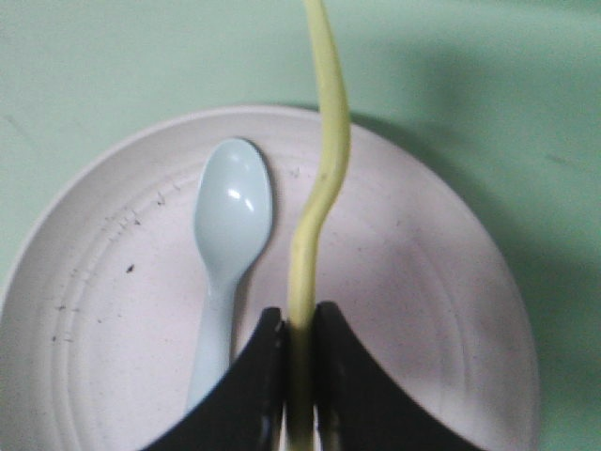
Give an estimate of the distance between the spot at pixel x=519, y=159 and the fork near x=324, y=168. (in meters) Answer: 0.078m
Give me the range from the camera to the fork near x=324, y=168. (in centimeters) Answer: 15.9cm
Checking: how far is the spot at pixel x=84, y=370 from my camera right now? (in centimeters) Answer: 18.9cm
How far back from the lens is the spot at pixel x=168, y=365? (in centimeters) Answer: 18.6cm
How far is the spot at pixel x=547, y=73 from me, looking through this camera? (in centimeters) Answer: 17.9cm
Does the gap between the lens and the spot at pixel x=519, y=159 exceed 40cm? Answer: no
